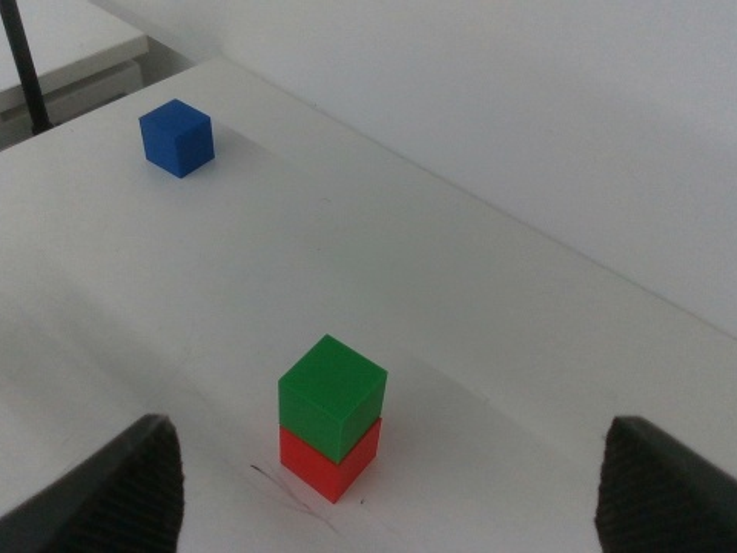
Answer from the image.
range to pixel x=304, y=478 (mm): 486
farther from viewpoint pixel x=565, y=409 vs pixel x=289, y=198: pixel x=289, y=198
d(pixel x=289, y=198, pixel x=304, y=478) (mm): 318
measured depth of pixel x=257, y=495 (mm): 478
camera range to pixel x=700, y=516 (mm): 90
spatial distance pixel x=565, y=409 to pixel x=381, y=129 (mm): 382
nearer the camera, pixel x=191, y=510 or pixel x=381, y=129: pixel x=191, y=510
